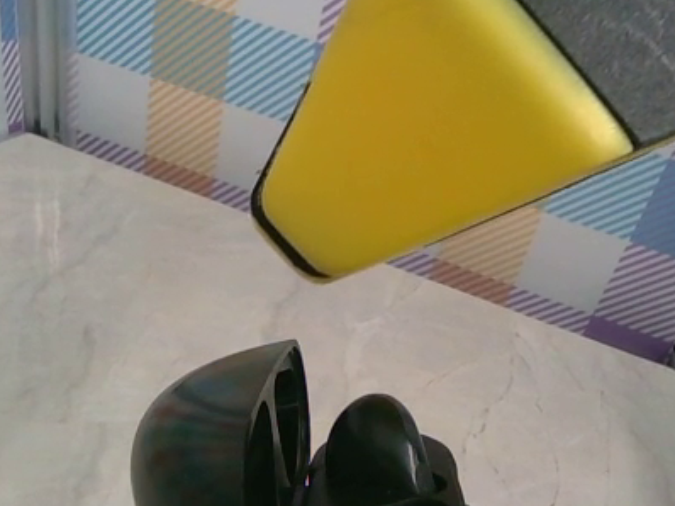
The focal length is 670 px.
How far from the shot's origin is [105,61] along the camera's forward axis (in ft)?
2.49

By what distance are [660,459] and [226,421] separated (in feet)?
1.66

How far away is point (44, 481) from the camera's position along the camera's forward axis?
1.185ft

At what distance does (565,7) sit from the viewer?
0.212 ft

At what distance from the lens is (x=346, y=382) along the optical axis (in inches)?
19.09

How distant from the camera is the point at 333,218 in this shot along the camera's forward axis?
7.7 centimetres

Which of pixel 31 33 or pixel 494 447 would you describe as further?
pixel 31 33

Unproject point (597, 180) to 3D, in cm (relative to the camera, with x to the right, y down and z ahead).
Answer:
(24.9, -6.8, 62.9)

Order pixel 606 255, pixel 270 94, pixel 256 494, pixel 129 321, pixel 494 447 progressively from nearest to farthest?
pixel 256 494 → pixel 494 447 → pixel 129 321 → pixel 606 255 → pixel 270 94

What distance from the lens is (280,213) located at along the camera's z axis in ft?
0.26

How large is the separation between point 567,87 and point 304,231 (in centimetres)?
3.3

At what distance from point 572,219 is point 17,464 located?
52.0 centimetres

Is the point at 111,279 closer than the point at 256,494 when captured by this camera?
No

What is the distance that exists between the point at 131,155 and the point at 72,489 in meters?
0.51

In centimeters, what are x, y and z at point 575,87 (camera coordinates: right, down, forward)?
(2.3, -1.6, 6.5)

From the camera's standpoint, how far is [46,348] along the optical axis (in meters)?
0.45

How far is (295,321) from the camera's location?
538 millimetres
